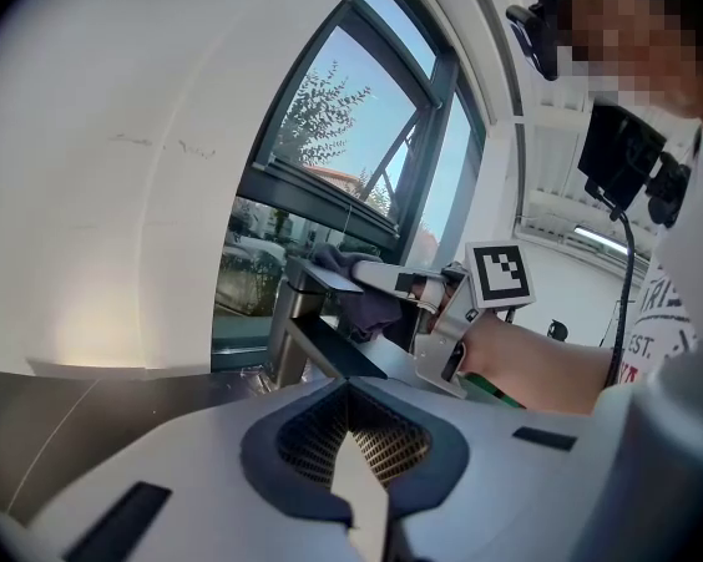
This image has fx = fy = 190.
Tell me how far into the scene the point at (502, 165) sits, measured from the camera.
132.8 centimeters
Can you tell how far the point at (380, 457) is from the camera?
7.1 centimeters
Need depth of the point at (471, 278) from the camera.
15.7 centimeters
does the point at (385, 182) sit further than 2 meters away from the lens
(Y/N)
N
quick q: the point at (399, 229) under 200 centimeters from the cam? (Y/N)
Y
